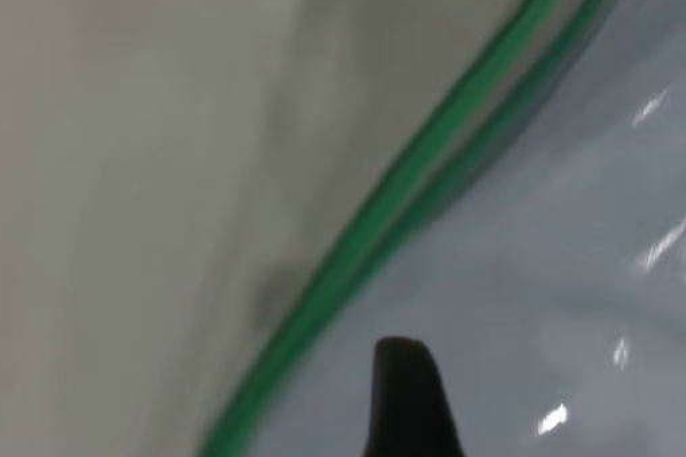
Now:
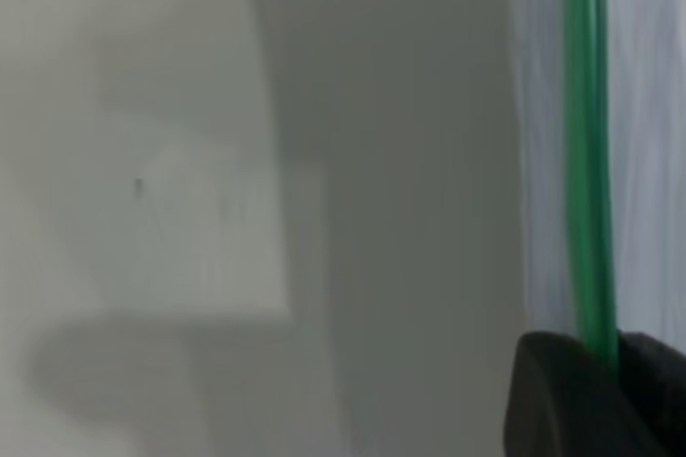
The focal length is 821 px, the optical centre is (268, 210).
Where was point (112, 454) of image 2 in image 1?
out of view
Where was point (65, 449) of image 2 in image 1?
out of view
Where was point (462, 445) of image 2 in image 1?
out of view
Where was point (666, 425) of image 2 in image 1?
on the gripper
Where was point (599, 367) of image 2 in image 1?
on the gripper
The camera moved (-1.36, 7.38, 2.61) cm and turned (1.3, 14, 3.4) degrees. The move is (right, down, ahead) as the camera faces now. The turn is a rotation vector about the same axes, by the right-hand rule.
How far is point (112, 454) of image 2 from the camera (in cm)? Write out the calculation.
Match in image 1: out of view, so can't triangulate
Depth ≈ 27.8 cm
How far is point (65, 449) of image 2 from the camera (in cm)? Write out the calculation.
Match in image 1: out of view, so can't triangulate
Depth ≈ 27.6 cm
